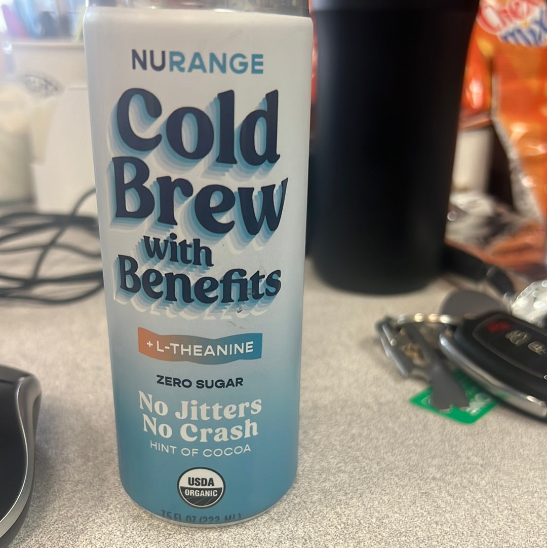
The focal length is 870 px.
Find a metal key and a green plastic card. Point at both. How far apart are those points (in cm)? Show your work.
Metal key: at (423, 354), depth ≈ 32.6 cm
Green plastic card: at (465, 412), depth ≈ 30.1 cm
Offset in the image plane ≈ 2.0 cm
Depth offset = 32.6 − 30.1 = 2.5 cm
Straight-line distance = √(offset in the image plane² + depth offset²) = √(2.0² + 2.5²) = 3.2 cm
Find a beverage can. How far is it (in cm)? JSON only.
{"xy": [202, 248], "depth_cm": 23.1}
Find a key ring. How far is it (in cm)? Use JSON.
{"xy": [427, 319], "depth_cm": 34.3}
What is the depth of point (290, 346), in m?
0.250
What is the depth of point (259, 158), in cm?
22.9
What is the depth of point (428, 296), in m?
0.395
